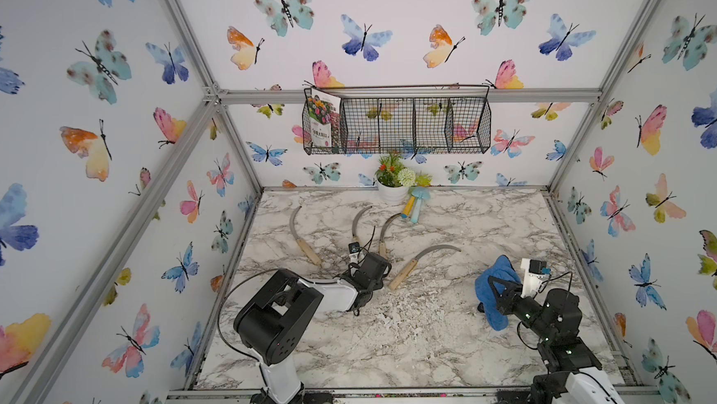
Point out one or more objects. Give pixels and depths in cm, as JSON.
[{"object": "yellow handled garden tool", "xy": [408, 206], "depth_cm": 115.2}, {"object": "white pot with plant", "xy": [395, 180], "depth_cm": 107.1}, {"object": "teal garden trowel", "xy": [421, 192], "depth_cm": 119.1}]
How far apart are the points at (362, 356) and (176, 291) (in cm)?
52.2
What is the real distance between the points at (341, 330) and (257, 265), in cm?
36.4
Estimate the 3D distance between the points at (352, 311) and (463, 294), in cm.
39.8
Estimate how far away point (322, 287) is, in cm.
58.6
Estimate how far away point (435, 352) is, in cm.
84.4
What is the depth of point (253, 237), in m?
1.085
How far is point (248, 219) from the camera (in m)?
1.198
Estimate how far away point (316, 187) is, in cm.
127.0
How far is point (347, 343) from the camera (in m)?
0.857
